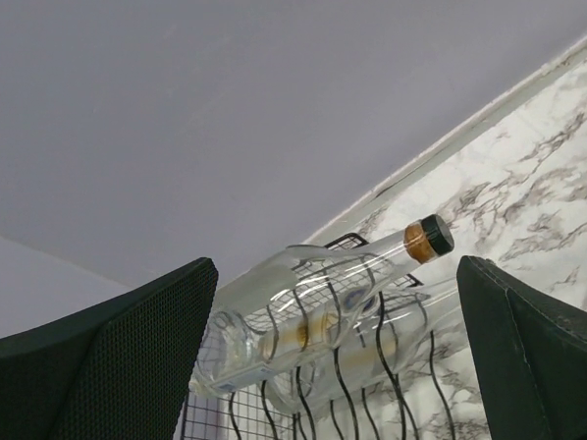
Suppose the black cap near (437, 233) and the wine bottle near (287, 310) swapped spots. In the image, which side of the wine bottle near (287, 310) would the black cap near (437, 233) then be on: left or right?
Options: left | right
left
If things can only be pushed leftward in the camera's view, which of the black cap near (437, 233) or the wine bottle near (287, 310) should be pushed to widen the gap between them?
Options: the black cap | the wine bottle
the wine bottle
